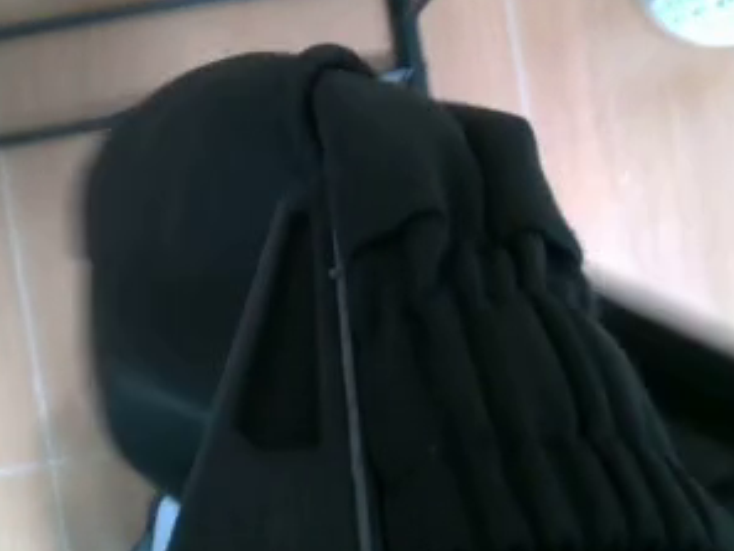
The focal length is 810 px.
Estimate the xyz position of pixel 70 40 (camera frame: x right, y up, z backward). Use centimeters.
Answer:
(-46.6, 36.9, -122.0)

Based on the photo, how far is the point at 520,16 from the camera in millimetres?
1340

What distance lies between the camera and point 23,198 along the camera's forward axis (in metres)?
1.22

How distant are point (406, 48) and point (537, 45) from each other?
22.7cm

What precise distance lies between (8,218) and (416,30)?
0.70 metres

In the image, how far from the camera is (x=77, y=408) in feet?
4.05

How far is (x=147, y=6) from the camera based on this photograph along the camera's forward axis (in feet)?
4.04

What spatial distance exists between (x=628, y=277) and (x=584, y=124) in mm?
266

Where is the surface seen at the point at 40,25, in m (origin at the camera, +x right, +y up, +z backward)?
(-0.509, 0.390, -1.207)

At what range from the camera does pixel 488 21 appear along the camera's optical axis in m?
1.33

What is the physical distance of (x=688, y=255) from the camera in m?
1.41

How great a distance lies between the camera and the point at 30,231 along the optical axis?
1219 millimetres

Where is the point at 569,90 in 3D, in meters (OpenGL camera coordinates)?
(0.331, 0.309, -1.359)

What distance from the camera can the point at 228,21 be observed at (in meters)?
1.26

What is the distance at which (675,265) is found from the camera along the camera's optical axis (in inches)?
55.32
